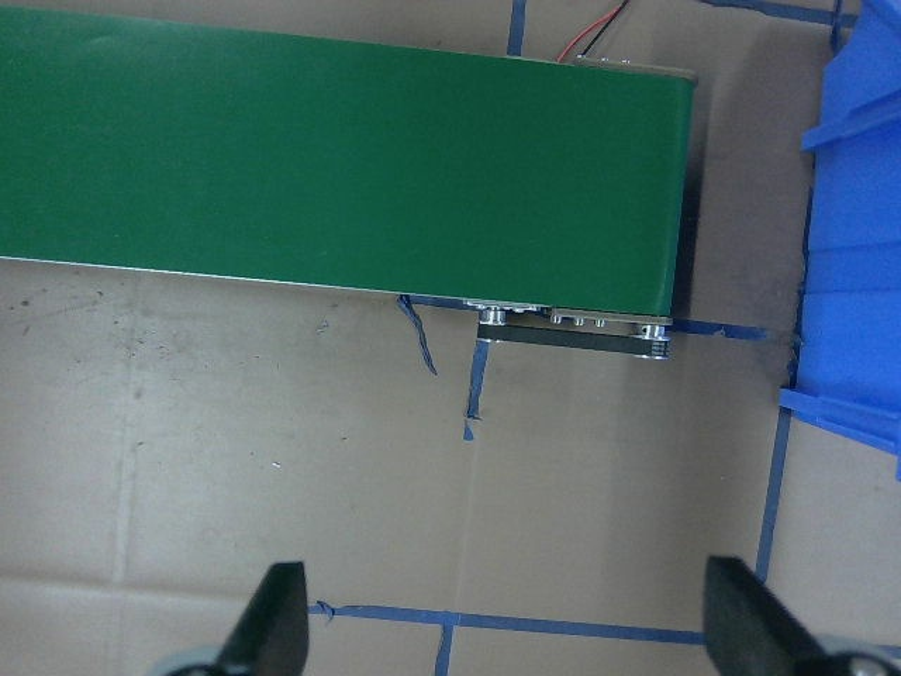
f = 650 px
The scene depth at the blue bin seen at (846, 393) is 42.9 centimeters.
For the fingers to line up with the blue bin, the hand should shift 24.5 centimeters to the right.
